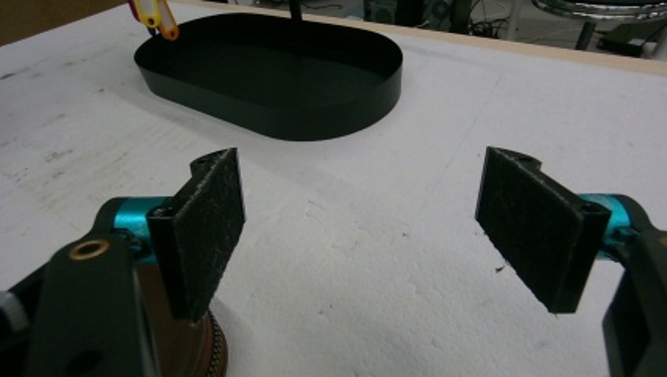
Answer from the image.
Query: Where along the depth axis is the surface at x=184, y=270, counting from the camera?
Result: Looks like 7.3 centimetres.
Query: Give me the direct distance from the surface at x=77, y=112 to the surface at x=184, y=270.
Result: About 35.9 centimetres apart.
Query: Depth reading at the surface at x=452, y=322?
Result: Roughly 15.7 centimetres from the viewpoint.
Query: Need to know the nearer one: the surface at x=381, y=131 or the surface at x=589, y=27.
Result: The surface at x=381, y=131 is nearer the lens.
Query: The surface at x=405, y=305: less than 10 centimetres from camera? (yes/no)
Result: No.
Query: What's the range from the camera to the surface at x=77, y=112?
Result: 33.8 centimetres, roughly.
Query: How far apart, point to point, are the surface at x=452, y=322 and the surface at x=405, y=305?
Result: They're about 2.2 centimetres apart.
